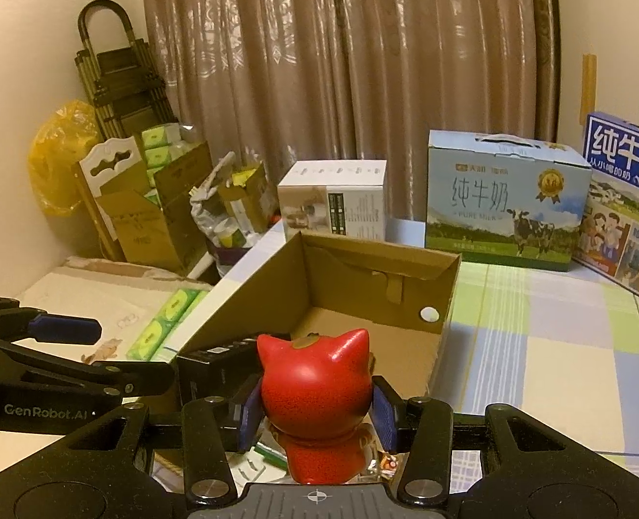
### hey which is further back, the surface at [144, 124] or the red cat figurine at [314, 387]
surface at [144, 124]

### Any idea how far the surface at [138, 296] is from the red cat figurine at [314, 387] (cm)? Leave out the unit.
115.1

### how far away is the surface at [525, 245] from the camera in this shot
[cm] Leave out the unit.
54.3

### From this vantage point, how far off is the surface at [138, 296] (cm)? Leave out the unit.
109.1

### For the surface at [551, 257] and the surface at [161, 133], which is farther from the camera?
surface at [161, 133]

### Depth-wise, which is further back, the surface at [271, 167] or the surface at [28, 156]?
surface at [271, 167]

